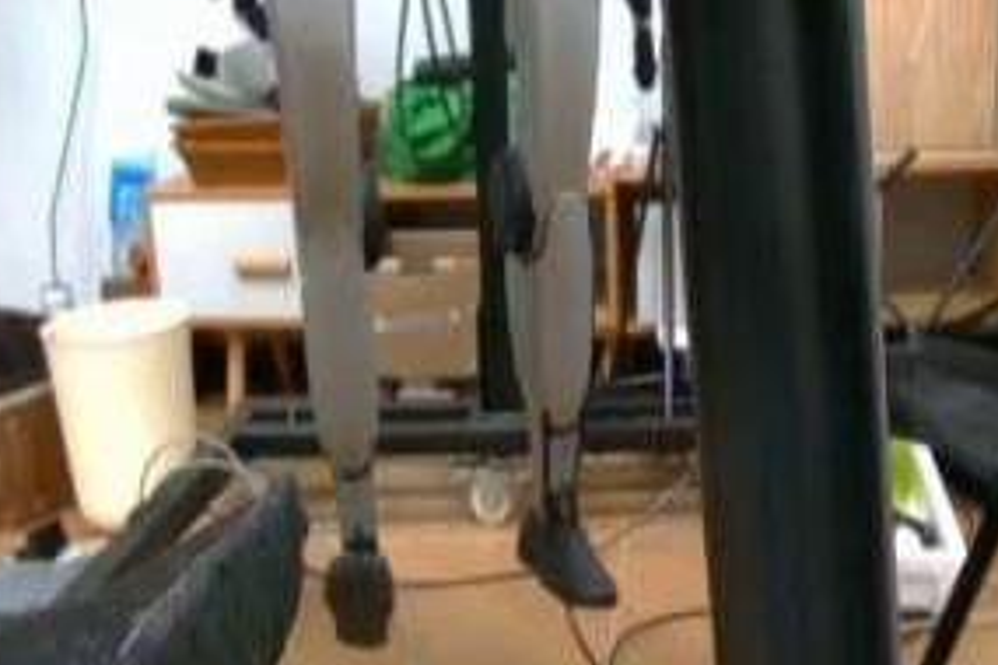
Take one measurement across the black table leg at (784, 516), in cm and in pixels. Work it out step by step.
Real size: about 4.3 cm
Opposite edges: (704, 521), (882, 511)
Apparent size = sqrt((882 - 704)^2 + (521 - 511)^2) = 178 px
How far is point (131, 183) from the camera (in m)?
2.496
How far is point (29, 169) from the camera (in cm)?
264.7
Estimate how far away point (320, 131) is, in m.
1.059
